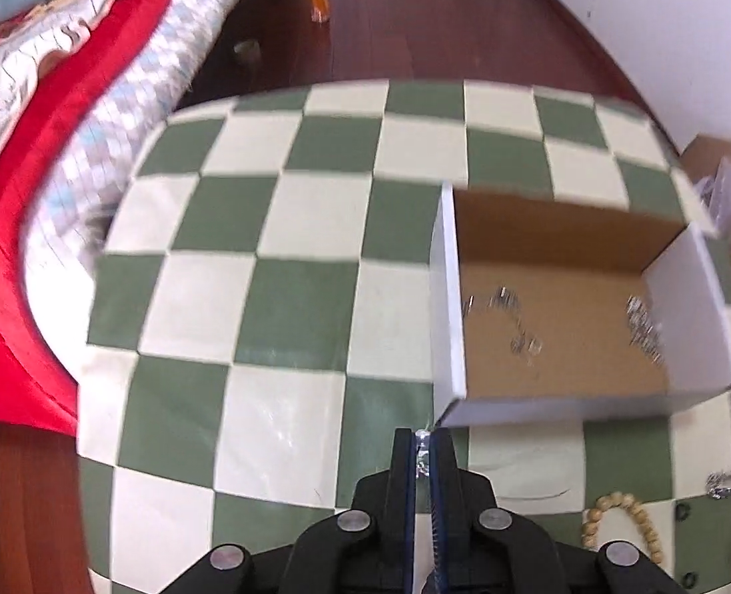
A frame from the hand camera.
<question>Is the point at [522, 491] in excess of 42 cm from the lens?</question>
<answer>no</answer>
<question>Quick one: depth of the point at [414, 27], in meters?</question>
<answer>1.223 m</answer>
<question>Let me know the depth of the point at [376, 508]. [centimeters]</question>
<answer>7.7 cm</answer>
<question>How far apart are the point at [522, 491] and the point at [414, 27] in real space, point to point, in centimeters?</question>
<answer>148.6 cm</answer>
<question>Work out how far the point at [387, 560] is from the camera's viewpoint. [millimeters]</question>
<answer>63 mm</answer>
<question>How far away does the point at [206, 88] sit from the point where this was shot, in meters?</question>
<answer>1.069 m</answer>
